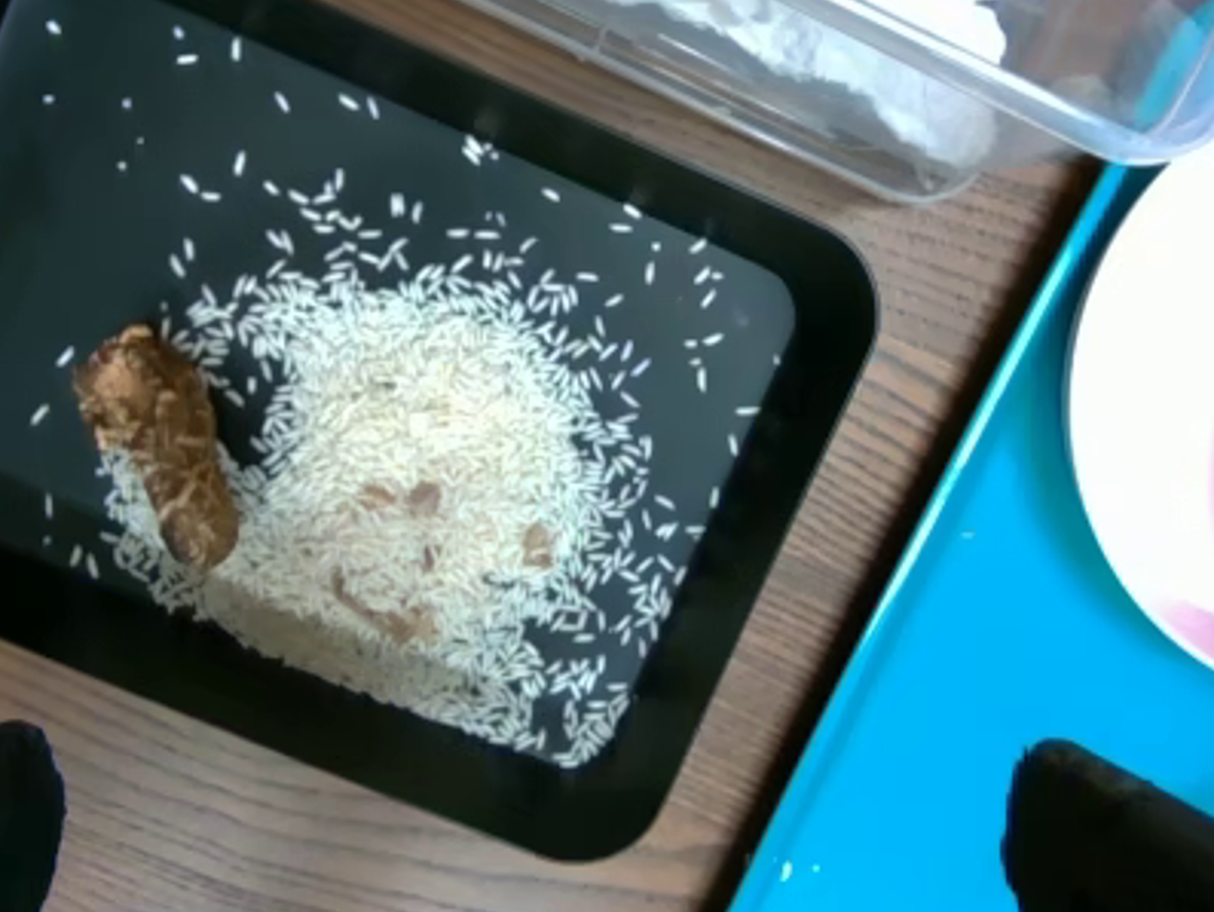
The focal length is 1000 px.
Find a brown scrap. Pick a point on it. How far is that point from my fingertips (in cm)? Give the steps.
Where the fingertips would meet: at (527, 779), depth ≈ 9.5 cm
Brown scrap: at (139, 384), depth ≈ 26.9 cm
Ahead = object depth − fingertip depth = 26.9 − 9.5 = 17.4 cm
Right of the fingertips ≈ -10.7 cm
Down from the fingertips ≈ -4.6 cm
Total distance = √(ahead² + right² + down²) = √(17.4² + (-10.7)² + (-4.6)²) = 20.9 cm
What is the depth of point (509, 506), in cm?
29.6
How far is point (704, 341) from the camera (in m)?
0.296
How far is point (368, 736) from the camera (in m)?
0.297
